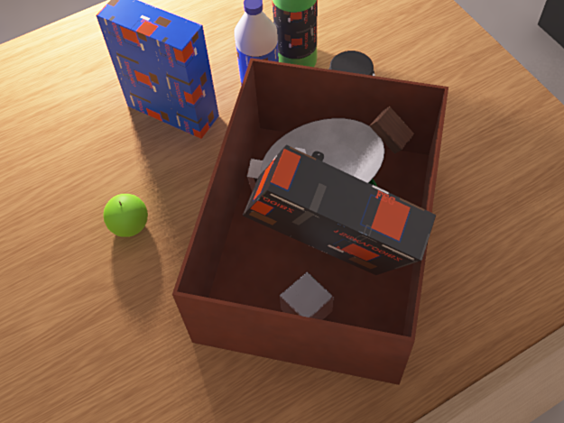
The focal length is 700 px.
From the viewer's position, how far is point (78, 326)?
3.392 ft

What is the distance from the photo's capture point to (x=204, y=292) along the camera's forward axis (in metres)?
1.014

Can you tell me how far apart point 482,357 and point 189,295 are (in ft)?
1.403

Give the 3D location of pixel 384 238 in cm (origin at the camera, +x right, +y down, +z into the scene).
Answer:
(12.1, 3.2, 82.3)

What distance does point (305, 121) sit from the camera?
45.69 inches

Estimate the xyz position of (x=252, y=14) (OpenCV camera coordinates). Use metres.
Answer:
(-0.046, -0.304, 1.080)

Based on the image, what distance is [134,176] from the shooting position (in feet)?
3.829

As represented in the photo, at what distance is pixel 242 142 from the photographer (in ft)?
3.575

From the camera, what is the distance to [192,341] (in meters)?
1.008

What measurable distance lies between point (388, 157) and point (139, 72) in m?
0.430

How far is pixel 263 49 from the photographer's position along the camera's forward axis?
1120mm

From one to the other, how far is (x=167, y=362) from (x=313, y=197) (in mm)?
359

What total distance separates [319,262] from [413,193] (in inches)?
7.75

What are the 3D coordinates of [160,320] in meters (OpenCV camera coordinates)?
(-0.179, 0.161, 1.033)

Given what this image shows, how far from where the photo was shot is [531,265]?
41.59 inches

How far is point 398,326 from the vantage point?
3.320 ft

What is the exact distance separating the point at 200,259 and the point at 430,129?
0.425 metres

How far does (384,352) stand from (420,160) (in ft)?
1.304
